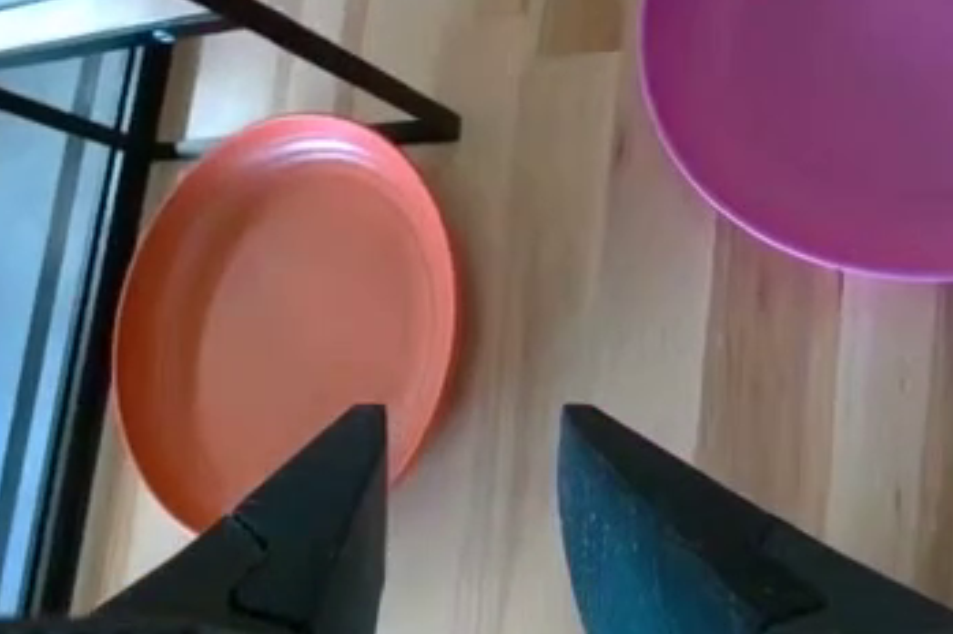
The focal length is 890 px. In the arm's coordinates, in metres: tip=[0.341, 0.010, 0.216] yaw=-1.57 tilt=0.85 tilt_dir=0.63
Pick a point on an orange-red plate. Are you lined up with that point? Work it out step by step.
Orange-red plate: pixel (290, 293)
Spot straight below the gripper: (818, 519)
Error right in the picture ≈ -0.218 m
Error up in the picture ≈ 0.113 m
Picture right, in the arm's axes = (cos(yaw), sin(yaw)) = (cos(-1.57), sin(-1.57)) = (0.001, -1.000)
Picture up, in the arm's axes = (-sin(yaw), cos(yaw)) = (1.000, 0.001)
Move = error right × picture right + error up × picture up = -0.218 × (0.001, -1.000) + 0.113 × (1.000, 0.001) = (0.113, 0.218) m
New position = tip + move = (0.341, 0.010) + (0.113, 0.218) = (0.454, 0.228) m
Length of the move = √(0.113² + 0.218²) = 0.246 m
Lined up (within 0.02 m)? 0.246 ≥ 0.02, so no
